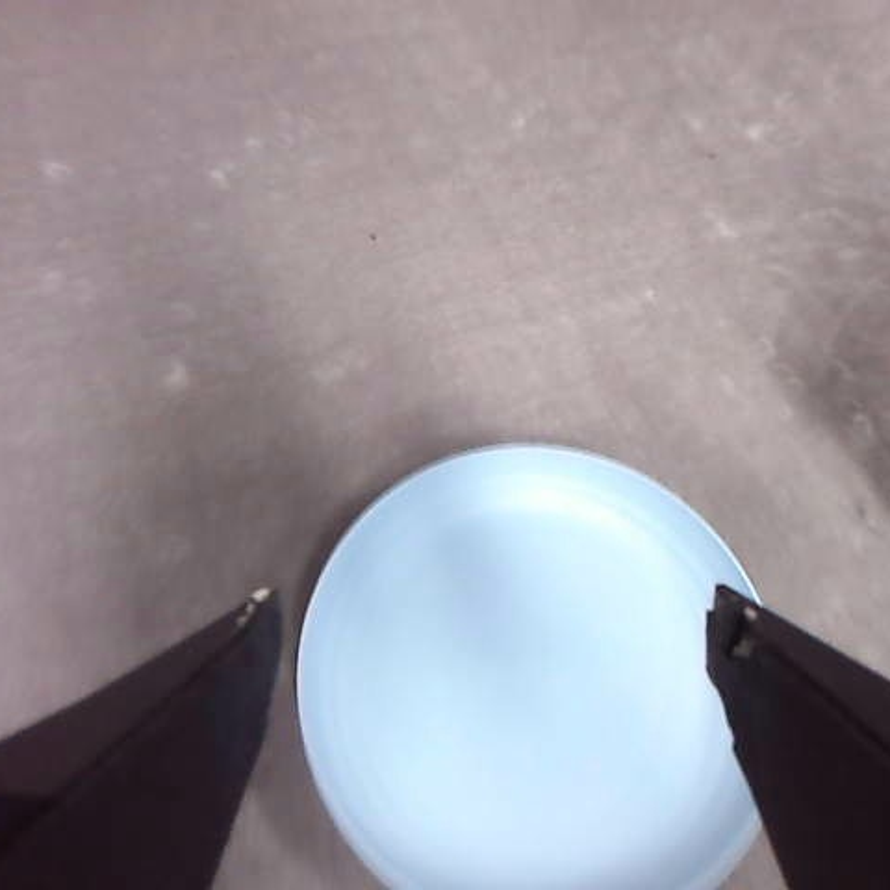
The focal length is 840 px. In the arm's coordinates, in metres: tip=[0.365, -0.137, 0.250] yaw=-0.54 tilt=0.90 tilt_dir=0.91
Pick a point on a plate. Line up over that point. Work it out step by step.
Plate: at (512, 718)
Where the gripper would land: (415, 816)
Gap right in the image ≈ 0.038 m
Gap up in the image ≈ 0.037 m
Image right, in the arm's axes = (cos(yaw), sin(yaw)) = (cos(-0.54), sin(-0.54)) = (0.858, -0.514)
Image up, in the arm's axes = (-sin(yaw), cos(yaw)) = (0.514, 0.858)
Move = gap right × image right + gap up × image up = 0.038 × (0.858, -0.514) + 0.037 × (0.514, 0.858) = (0.052, 0.012) m
Target = tip + move = (0.365, -0.137) + (0.052, 0.012) = (0.417, -0.125) m
Length of the move = √(0.052² + 0.012²) = 0.053 m
Lined up before the move (within 0.02 m)? 0.053 ≥ 0.02, so no
